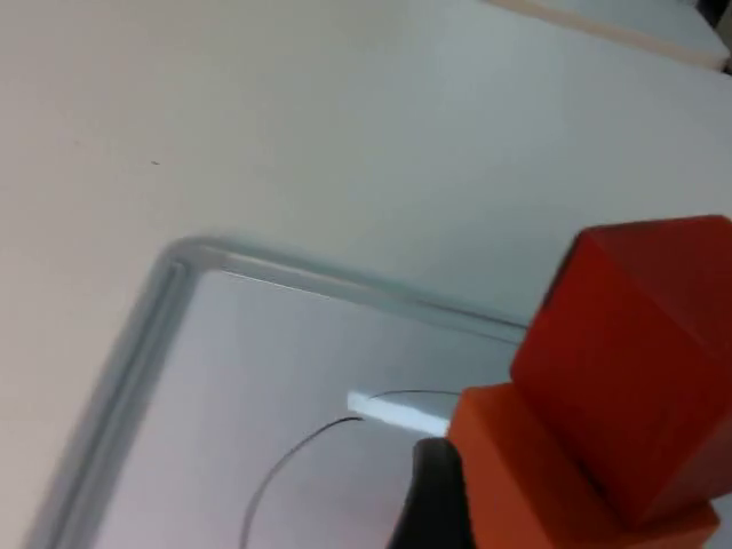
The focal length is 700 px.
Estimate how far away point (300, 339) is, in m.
0.280
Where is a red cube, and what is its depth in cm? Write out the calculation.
Location: (621, 366)
Edge pixels: (621, 224), (621, 516)
Apparent span = 516 − 224 = 292 px
Real span ≈ 7.0 cm
Depth = focal length × real span ÷ apparent span = 700 × 7.0 ÷ 292 = 16.8 cm
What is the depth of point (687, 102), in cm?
58.4
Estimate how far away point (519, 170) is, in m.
0.434
